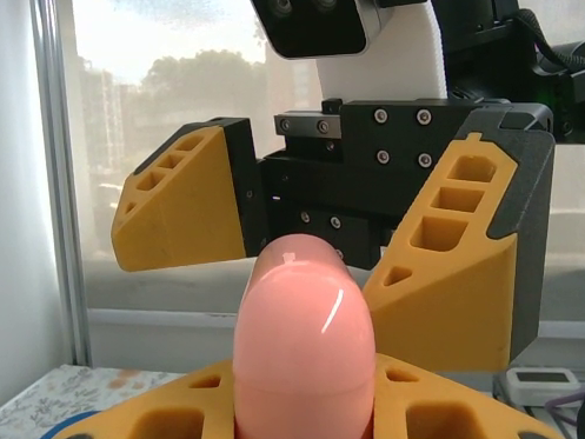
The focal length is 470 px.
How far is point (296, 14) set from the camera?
0.154 m

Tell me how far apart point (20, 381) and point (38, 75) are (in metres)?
0.504

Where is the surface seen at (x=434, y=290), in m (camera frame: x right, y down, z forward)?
(0.029, 0.014, 0.095)

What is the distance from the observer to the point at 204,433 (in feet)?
0.209

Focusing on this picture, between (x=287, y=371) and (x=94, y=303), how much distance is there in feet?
3.051

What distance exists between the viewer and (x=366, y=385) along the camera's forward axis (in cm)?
6.4

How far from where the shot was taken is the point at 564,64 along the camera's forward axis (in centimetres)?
23.1

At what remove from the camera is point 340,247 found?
0.639 feet

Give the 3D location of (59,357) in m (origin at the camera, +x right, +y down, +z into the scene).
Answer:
(-0.426, 0.252, 0.848)

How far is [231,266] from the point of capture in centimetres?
85.0

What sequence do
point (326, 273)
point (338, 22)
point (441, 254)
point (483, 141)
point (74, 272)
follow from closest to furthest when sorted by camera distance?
point (326, 273)
point (441, 254)
point (483, 141)
point (338, 22)
point (74, 272)

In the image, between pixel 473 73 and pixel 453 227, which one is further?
pixel 473 73

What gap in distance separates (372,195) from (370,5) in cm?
6.7

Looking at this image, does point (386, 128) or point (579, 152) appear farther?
point (579, 152)

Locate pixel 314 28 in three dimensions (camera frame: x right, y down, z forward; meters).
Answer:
(0.008, -0.064, 0.155)

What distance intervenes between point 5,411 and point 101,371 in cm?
14.6

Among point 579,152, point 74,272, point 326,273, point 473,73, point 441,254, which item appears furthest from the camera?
point 74,272

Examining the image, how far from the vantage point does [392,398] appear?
0.070m

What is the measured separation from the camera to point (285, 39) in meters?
0.164

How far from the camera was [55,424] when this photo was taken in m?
0.634

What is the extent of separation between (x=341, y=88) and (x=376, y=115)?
31 millimetres

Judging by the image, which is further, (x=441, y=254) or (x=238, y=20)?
(x=238, y=20)

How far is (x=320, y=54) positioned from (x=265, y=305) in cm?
12.1
